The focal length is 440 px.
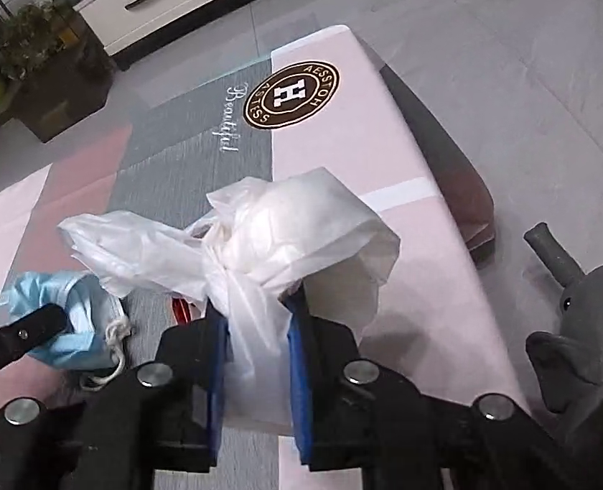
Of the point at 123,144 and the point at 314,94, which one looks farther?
the point at 123,144

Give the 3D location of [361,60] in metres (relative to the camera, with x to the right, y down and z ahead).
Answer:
(0.050, -0.144, 0.328)

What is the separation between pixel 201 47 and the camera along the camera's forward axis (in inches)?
58.51

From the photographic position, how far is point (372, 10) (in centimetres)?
117.4

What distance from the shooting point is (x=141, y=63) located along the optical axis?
1634 millimetres

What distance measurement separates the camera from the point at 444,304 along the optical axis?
198 millimetres

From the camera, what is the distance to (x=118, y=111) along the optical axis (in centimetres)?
144.8

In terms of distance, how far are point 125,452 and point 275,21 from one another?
1532mm

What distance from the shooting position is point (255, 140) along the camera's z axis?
0.321 m

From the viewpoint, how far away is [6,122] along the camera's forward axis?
7.090ft

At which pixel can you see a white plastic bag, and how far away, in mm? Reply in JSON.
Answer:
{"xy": [267, 241], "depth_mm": 112}

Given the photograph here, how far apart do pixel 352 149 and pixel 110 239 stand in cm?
18.6

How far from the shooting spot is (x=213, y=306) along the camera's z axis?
11.1cm

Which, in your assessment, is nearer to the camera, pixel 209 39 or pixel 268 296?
pixel 268 296

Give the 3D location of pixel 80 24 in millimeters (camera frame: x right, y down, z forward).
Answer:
(-929, -907, 1516)

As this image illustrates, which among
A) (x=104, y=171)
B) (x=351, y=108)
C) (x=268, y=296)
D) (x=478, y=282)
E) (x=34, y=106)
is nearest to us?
(x=268, y=296)

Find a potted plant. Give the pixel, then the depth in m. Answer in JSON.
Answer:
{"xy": [36, 47], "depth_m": 1.546}

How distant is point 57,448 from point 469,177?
52.2 cm
